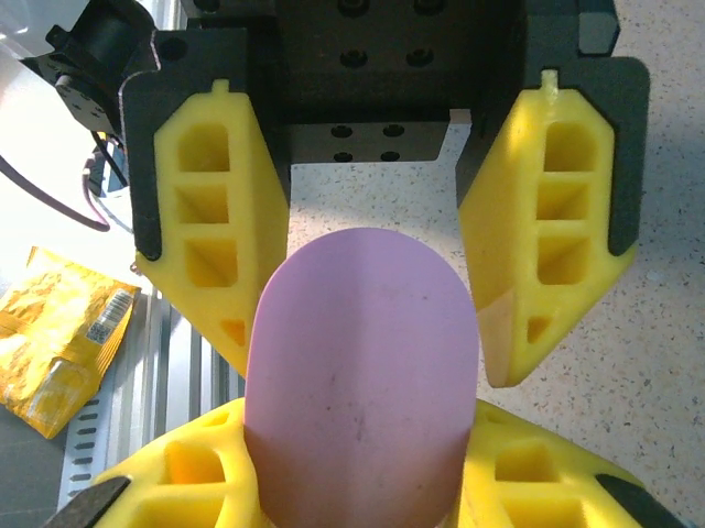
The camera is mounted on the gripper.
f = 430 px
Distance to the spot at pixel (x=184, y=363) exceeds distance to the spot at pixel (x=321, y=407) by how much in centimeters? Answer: approx. 27.3 centimeters
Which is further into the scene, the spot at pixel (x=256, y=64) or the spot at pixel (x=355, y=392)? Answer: the spot at pixel (x=256, y=64)
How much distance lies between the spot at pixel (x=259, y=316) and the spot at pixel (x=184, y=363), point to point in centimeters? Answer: approx. 30.3 centimeters
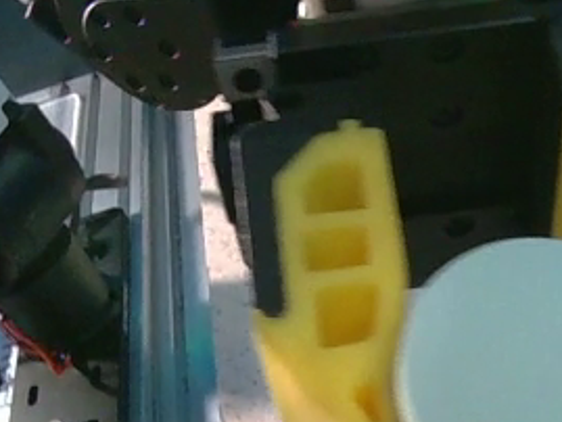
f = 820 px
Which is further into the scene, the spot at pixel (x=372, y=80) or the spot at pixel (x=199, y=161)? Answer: the spot at pixel (x=199, y=161)
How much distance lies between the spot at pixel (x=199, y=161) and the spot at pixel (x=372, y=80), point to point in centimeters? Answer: approx. 47.5 centimeters
